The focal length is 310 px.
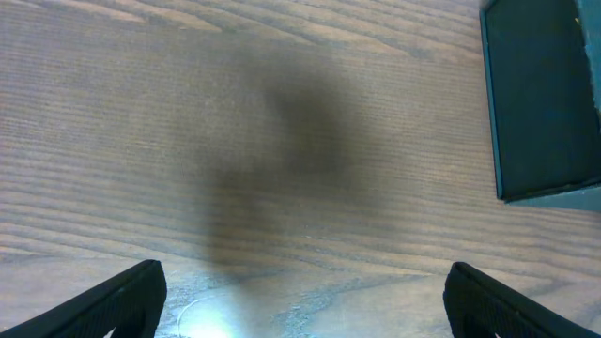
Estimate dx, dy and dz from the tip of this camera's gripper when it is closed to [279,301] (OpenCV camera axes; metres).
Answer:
(-0.015, 0.055, 0.109)

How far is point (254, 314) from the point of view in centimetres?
20.1

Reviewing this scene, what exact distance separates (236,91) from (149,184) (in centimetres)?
9.3

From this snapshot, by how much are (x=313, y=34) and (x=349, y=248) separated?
0.177 meters

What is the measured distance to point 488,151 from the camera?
0.251 m

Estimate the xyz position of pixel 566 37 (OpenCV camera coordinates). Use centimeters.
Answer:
(16.7, -8.4, 19.1)

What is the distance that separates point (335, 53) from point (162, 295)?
8.75 inches

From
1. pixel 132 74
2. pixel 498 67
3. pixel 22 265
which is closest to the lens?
pixel 22 265

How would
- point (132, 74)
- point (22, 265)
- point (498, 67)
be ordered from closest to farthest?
1. point (22, 265)
2. point (132, 74)
3. point (498, 67)

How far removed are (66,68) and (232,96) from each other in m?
0.124

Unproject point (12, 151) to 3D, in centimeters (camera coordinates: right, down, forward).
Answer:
(-19.8, -1.2, 20.6)

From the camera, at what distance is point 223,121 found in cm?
22.9

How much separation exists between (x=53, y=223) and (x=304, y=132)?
0.594ft

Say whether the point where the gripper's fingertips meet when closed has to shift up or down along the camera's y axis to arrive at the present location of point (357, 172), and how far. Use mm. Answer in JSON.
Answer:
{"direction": "up", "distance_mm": 31}

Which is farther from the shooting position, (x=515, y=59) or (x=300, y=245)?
(x=515, y=59)

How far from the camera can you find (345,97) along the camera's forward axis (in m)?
0.247

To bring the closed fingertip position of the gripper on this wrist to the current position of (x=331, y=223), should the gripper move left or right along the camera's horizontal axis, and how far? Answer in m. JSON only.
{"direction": "right", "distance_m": 0.022}

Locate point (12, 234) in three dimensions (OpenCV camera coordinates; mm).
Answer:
(-187, 42, 194)

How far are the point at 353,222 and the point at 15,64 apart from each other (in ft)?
0.893

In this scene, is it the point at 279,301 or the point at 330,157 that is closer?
the point at 279,301

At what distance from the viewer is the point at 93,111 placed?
0.219m

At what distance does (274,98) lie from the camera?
23.9 cm

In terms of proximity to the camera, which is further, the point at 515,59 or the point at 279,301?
the point at 515,59

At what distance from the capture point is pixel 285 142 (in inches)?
9.10

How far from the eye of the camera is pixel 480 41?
0.278 m

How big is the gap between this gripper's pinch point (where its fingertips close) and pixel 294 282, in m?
0.122

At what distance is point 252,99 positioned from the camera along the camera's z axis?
236 mm
